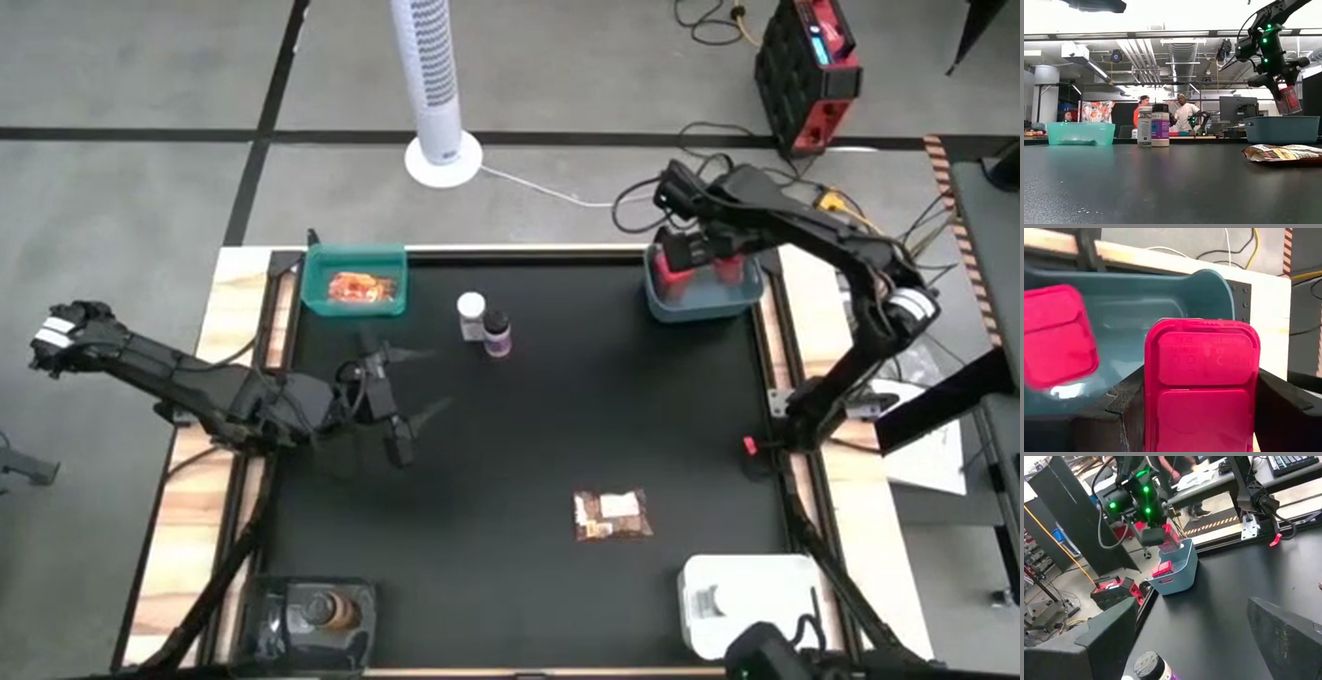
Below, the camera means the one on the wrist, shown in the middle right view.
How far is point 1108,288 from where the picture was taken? ~218 millimeters
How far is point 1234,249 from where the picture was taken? ~1444 millimeters
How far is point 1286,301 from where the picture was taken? ~359 millimeters
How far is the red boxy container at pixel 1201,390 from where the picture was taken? ~84 millimeters
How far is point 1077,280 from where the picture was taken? ~190 millimeters
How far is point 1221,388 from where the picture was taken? ~85 millimeters
